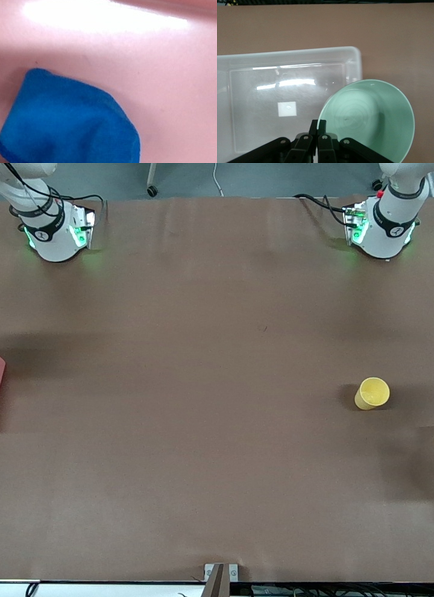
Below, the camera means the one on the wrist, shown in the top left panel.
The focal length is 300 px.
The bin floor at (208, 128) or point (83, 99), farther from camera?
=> the bin floor at (208, 128)
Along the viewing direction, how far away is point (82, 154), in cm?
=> 15.6 centimetres
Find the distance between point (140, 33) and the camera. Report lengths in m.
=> 0.184 metres
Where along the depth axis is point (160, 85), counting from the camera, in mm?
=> 191 millimetres
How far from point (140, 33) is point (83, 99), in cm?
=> 5.5 centimetres
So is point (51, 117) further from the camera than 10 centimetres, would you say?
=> yes
